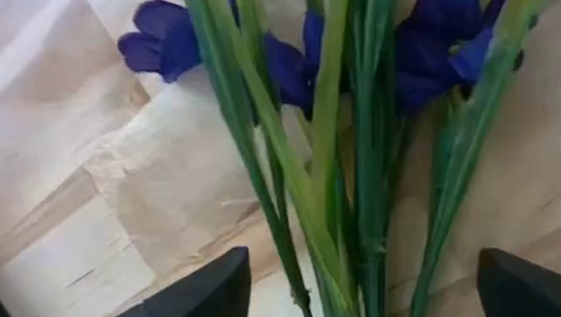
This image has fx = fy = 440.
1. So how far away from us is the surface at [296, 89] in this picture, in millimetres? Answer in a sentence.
The estimated depth of the surface at [296, 89] from the camera is 91 mm.
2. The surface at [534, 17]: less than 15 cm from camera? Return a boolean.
True
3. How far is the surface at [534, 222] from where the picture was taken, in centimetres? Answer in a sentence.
From the lens, the surface at [534, 222] is about 9.4 cm away.
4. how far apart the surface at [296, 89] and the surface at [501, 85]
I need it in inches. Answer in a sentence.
The surface at [296, 89] and the surface at [501, 85] are 1.5 in apart.
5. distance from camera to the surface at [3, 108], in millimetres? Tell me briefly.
The depth of the surface at [3, 108] is 152 mm.
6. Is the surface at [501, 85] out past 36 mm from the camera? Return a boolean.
True
